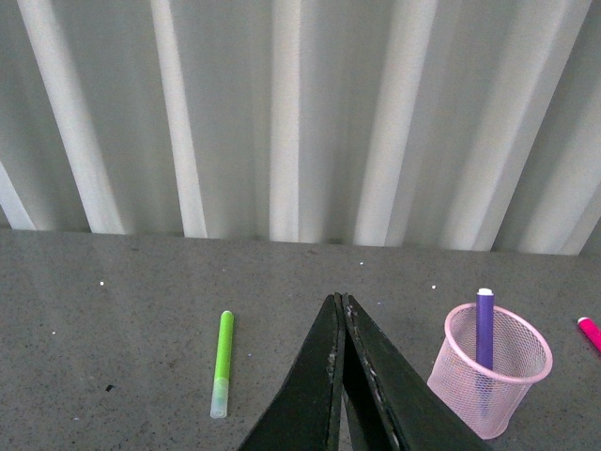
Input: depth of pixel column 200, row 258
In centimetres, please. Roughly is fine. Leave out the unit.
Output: 58
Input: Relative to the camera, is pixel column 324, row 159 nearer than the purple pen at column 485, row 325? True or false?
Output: False
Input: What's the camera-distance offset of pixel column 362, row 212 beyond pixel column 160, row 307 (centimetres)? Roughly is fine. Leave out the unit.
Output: 14
